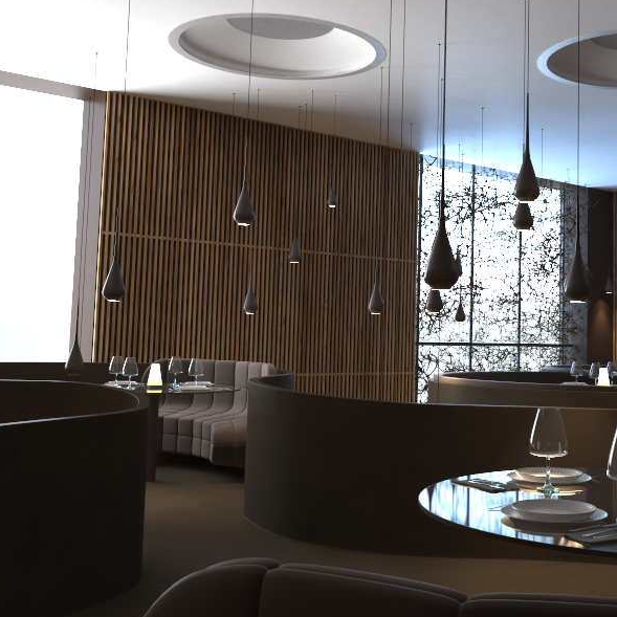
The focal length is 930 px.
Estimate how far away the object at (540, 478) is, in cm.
362.9
